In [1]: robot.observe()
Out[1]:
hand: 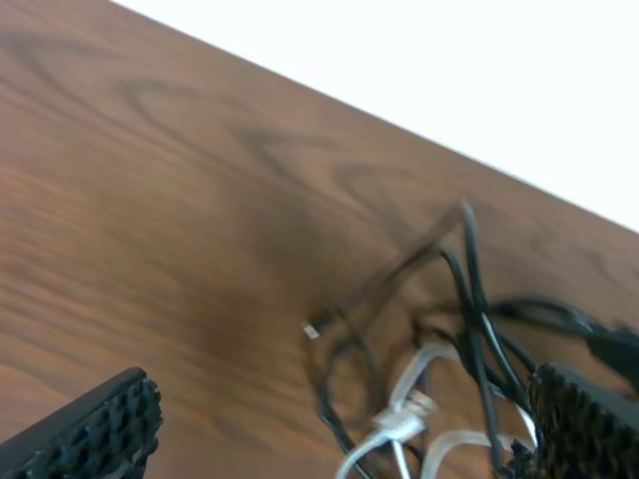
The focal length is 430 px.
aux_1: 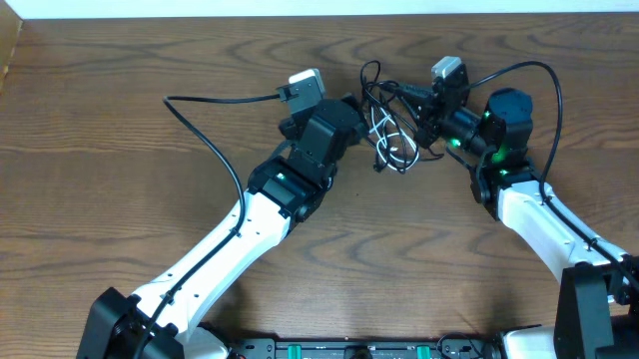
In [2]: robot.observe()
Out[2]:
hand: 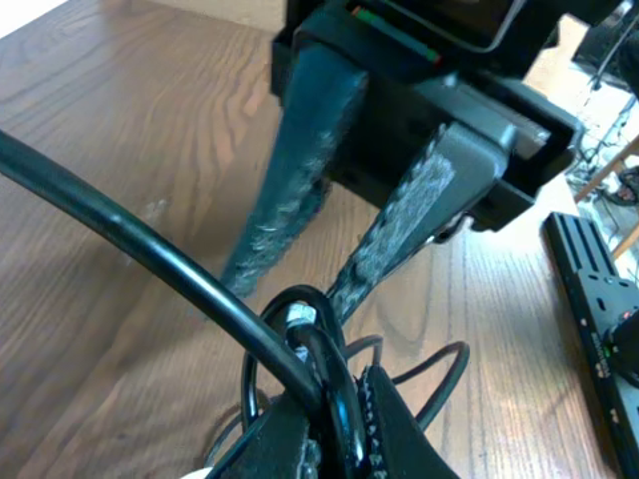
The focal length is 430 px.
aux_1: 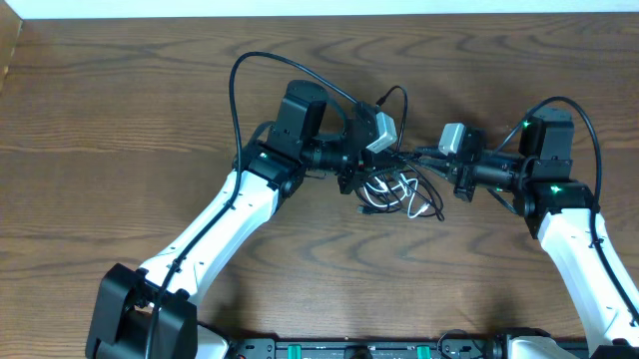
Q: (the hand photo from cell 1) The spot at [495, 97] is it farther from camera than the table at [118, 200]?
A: yes
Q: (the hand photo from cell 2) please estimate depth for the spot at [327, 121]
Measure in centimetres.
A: approximately 12.1 cm
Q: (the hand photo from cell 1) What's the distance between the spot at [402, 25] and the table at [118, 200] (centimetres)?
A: approximately 29.1 cm
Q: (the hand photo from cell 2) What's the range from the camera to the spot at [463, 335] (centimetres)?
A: approximately 38.8 cm
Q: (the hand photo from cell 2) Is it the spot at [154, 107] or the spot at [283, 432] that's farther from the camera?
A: the spot at [154, 107]
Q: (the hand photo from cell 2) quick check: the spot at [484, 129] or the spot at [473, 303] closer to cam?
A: the spot at [484, 129]
